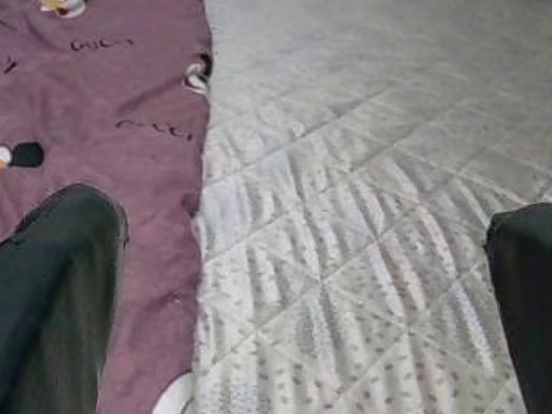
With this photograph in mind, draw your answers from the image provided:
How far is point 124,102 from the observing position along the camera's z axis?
821 mm

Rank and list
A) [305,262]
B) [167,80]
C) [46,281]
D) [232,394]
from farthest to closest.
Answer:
[167,80], [305,262], [232,394], [46,281]

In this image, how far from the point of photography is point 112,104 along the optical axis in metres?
0.815

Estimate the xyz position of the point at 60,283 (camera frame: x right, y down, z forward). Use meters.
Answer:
(-0.024, 0.008, 0.069)

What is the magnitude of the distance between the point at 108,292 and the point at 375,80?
3.204 ft

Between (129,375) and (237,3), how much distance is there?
91.5cm

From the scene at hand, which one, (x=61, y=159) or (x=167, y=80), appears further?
(x=167, y=80)

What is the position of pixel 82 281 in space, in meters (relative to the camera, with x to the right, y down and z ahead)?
(-0.023, 0.009, 0.077)

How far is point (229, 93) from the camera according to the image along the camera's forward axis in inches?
37.00

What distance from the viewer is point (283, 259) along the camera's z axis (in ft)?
2.180

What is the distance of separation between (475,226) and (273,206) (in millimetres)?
234

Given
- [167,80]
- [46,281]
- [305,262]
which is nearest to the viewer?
[46,281]

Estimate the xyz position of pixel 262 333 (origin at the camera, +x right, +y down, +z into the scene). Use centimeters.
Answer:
(-1.2, 11.5, 58.2)

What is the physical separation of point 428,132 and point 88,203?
0.860m

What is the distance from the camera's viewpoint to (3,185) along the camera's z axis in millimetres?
680

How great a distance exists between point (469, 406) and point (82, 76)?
641 millimetres

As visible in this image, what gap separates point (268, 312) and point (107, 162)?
26.2 cm

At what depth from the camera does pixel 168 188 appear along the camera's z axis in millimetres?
688

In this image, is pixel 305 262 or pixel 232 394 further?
pixel 305 262

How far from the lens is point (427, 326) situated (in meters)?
0.610

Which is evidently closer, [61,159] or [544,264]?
[544,264]

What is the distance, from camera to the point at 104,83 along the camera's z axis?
2.808 ft

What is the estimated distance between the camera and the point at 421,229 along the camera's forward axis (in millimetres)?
727
